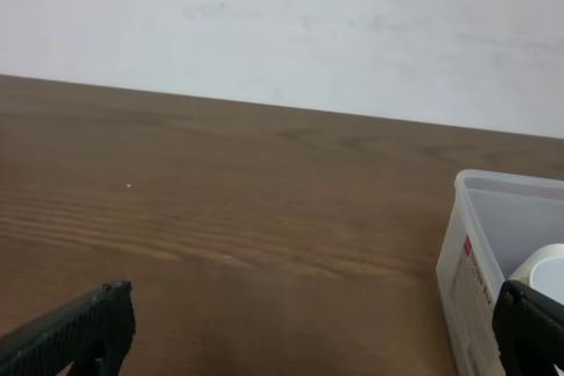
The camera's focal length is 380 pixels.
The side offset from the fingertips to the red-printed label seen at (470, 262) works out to 0.103 metres right.
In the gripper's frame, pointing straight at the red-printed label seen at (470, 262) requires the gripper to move down.
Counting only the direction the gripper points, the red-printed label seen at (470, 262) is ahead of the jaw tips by 0.118 metres.
